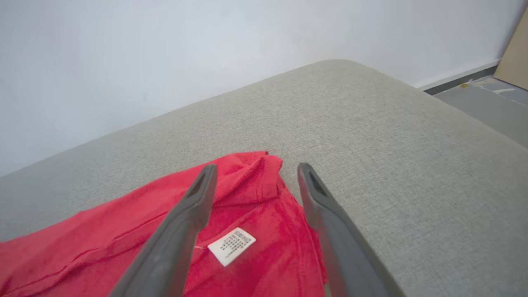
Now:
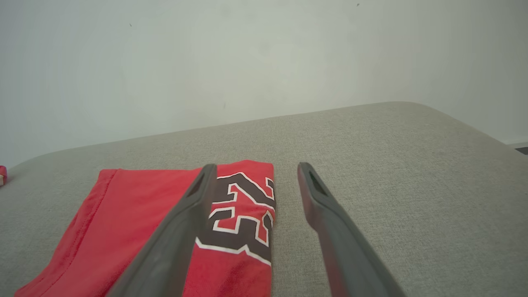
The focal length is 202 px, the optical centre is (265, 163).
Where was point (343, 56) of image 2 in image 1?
[261, 17]
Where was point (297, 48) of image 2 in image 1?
[206, 14]
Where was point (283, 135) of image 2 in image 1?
[200, 126]
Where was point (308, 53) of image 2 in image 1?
[221, 19]
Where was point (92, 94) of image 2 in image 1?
out of view
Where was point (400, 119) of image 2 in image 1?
[322, 84]
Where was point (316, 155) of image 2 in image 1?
[232, 146]
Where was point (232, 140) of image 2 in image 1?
[144, 143]
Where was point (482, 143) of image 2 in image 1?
[398, 98]
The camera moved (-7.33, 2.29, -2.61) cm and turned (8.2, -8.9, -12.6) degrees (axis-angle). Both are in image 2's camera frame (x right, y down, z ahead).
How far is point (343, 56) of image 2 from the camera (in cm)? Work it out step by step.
In image 1: (261, 17)
Lens distortion: small
Without the rotation = (261, 17) rotated by (-8.2, 8.9, 12.6) degrees = (318, 60)
Disparity in x = 318 − 343 = -25 px
Pixels from centre = 318 − 265 = 53 px
Depth = (focal length × move right − pixels from centre × move ahead) / disparity = (202 × (-7.33) − 53 × (-2.61)) / (-25) = (-1480.66 − (-138.33)) / (-25) = -1342.33 / (-25) = 53.7 cm
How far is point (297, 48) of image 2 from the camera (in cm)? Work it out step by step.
In image 1: (206, 14)
Lens distortion: small
Without the rotation = (206, 14) rotated by (-8.2, 8.9, 12.6) degrees = (269, 52)
Disparity in x = 269 − 297 = -28 px
Pixels from centre = 269 − 265 = 4 px
Depth = (focal length × move right − pixels from centre × move ahead) / disparity = (202 × (-7.33) − 4 × (-2.61)) / (-28) = (-1480.66 − (-10.44)) / (-28) = -1470.22 / (-28) = 52.5 cm
